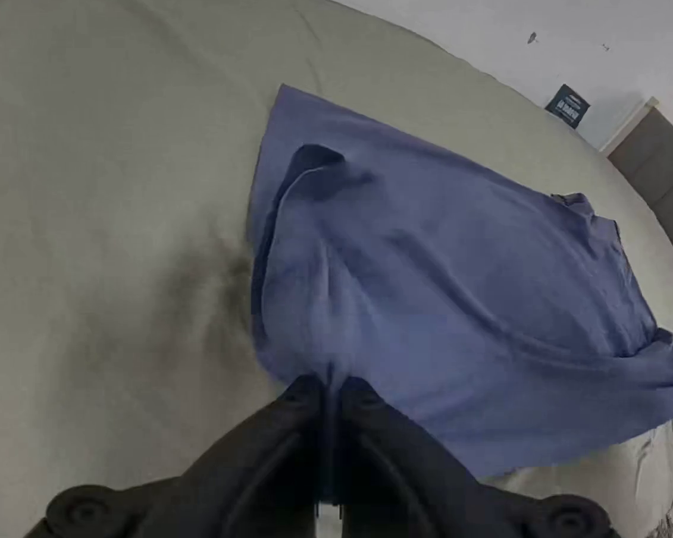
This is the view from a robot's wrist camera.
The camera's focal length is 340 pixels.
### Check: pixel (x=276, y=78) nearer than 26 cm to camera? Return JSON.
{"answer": false}

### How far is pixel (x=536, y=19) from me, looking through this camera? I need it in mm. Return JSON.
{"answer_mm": 719}

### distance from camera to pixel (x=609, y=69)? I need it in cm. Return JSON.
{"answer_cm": 79.8}

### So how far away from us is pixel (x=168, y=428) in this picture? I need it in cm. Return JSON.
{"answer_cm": 14.7}

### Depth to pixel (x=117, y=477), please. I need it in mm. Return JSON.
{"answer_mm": 123}

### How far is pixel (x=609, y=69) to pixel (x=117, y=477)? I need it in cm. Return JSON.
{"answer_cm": 150.9}

